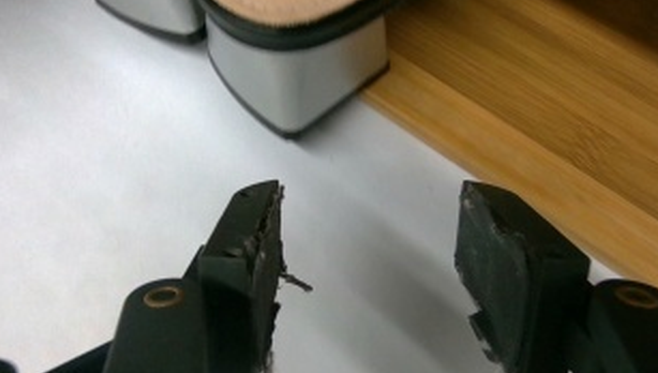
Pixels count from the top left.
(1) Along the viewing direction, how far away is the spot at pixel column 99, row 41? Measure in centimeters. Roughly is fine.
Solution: The depth is 20 cm.
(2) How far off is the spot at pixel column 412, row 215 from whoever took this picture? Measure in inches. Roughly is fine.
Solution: Roughly 6 in from the viewpoint.
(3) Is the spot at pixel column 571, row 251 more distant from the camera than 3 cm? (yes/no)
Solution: yes
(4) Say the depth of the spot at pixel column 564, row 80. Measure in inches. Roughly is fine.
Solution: 7 in from the camera.
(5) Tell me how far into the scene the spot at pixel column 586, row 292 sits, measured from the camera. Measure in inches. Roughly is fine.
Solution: Roughly 3 in.
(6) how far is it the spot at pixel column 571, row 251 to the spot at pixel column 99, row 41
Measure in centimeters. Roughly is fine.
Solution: Around 20 cm.
